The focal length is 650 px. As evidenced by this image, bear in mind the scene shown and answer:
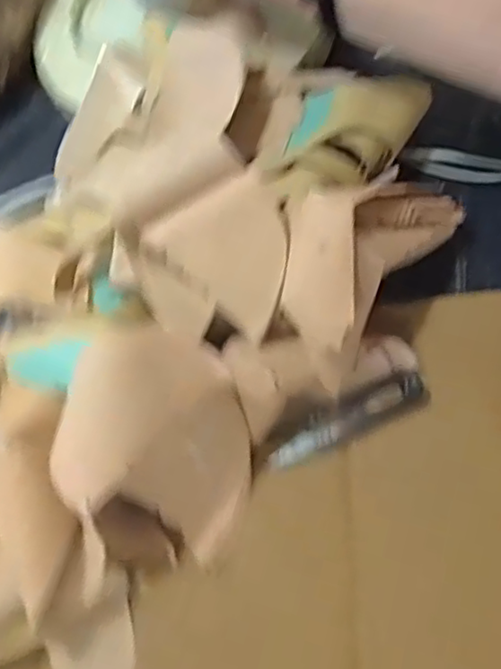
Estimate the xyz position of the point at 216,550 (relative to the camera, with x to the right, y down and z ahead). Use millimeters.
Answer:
(-16, 111, 356)

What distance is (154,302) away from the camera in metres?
0.369

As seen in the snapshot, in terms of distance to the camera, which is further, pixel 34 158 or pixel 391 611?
pixel 34 158

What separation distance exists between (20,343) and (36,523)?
0.363 ft

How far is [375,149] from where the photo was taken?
1.398 ft

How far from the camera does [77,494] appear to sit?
1.070 ft

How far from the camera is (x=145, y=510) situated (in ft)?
1.179

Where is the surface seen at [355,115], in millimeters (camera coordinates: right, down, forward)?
(73, -150, 423)

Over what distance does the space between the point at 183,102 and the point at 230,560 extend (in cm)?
28.6

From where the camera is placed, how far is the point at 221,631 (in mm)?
342

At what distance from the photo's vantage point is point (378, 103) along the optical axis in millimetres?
424

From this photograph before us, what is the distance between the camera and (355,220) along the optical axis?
1.158 feet

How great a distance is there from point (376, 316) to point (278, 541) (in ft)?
0.461

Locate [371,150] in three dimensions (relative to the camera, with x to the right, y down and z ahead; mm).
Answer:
(83, -127, 425)

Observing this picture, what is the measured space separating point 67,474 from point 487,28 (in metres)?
0.317

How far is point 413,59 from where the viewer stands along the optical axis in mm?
377

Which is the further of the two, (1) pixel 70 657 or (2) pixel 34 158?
(2) pixel 34 158

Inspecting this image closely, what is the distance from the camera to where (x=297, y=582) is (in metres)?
0.345

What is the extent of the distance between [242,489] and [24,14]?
427 mm

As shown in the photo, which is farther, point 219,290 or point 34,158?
point 34,158

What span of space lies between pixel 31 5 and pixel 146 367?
0.378 m
